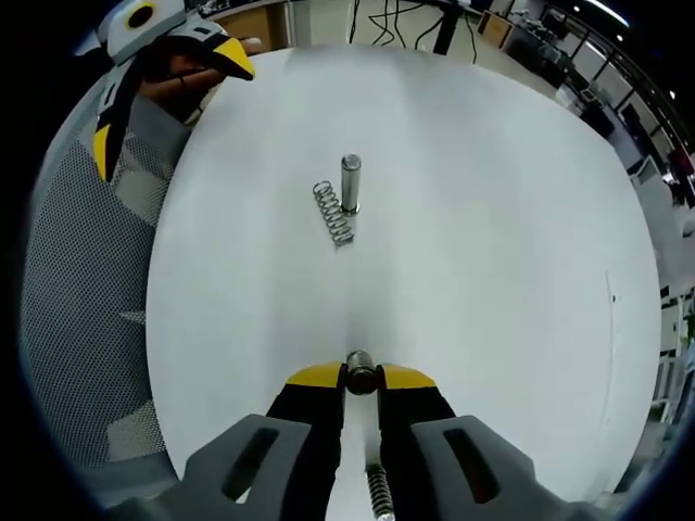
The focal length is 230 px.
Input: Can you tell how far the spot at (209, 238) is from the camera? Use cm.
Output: About 16.9 cm.
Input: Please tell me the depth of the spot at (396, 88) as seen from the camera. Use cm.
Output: About 23.4 cm.
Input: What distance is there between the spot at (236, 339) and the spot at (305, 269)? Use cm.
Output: About 7.6 cm.
